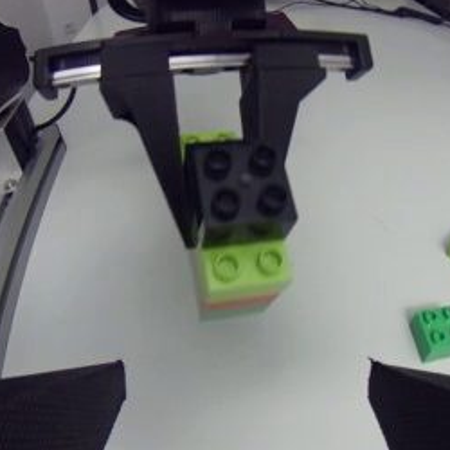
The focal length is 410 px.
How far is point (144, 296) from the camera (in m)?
0.303
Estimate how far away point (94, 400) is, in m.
0.092
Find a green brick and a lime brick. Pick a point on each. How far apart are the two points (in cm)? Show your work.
Green brick: pixel (438, 326), depth ≈ 25.4 cm
Lime brick: pixel (245, 270), depth ≈ 14.5 cm
Offset in the image plane ≈ 13.3 cm
Depth offset = 25.4 - 14.5 = 10.9 cm
Straight-line distance = √(offset in the image plane² + depth offset²) = √(13.3² + 10.9²) = 17.2 cm
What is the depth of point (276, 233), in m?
0.144
